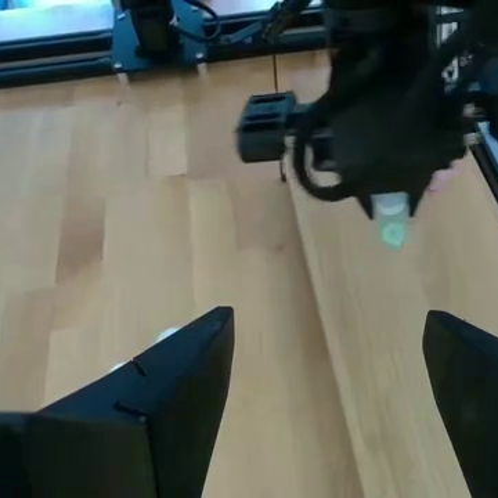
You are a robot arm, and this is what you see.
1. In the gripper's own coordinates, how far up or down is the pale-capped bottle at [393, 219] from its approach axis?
down 35 mm
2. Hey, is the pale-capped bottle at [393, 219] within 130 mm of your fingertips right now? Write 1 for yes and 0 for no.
0
